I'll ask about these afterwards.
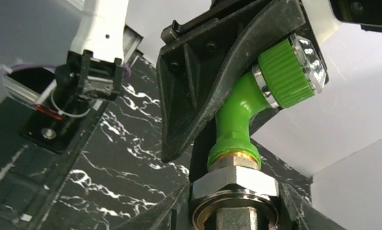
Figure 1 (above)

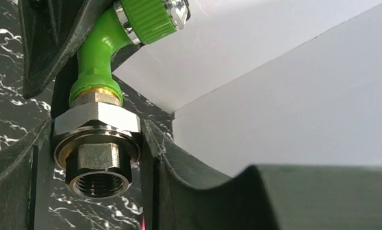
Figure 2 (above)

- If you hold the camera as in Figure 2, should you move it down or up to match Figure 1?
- up
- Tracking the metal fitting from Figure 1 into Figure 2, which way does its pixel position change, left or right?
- left
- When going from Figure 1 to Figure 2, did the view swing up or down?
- down
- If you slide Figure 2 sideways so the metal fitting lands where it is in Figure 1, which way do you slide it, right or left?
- right
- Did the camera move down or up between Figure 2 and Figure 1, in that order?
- up
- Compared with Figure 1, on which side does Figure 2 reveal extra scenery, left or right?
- right
